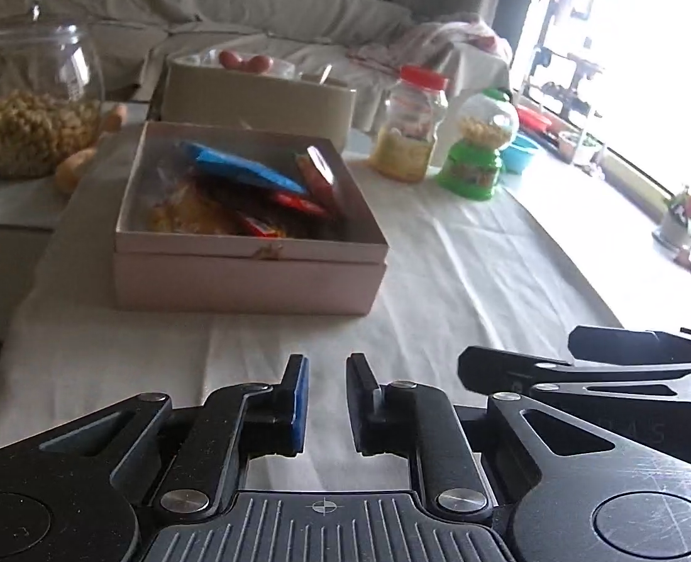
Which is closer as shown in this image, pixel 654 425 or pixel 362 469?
pixel 654 425

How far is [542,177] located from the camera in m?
2.651

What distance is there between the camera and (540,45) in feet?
10.895

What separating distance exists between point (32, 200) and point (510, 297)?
0.666m

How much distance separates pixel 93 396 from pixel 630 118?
3570mm

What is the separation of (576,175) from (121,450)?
3.389 meters

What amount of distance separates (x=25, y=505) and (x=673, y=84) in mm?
3480

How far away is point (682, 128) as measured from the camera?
2391mm

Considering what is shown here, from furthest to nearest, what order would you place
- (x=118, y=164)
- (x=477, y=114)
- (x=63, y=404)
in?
1. (x=477, y=114)
2. (x=118, y=164)
3. (x=63, y=404)

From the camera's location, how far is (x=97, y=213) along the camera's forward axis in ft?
1.309

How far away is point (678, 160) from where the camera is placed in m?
2.469

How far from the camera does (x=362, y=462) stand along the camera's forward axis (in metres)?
0.268

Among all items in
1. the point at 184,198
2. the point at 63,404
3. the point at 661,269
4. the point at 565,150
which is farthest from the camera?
the point at 565,150

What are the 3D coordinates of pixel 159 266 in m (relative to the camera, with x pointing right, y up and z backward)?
(-0.126, 0.009, -0.302)

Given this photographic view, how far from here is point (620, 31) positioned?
2602mm

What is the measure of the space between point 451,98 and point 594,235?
3.597ft

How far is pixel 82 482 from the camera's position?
0.197 ft

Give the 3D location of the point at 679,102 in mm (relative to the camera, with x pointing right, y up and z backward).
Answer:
(2222, 1124, -2361)

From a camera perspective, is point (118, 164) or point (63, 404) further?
point (118, 164)

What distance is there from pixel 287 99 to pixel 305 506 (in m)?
0.528

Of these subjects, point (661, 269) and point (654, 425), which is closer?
point (654, 425)

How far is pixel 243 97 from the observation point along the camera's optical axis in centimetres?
51.5

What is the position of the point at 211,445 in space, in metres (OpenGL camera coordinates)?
(-0.023, -0.029, -0.077)
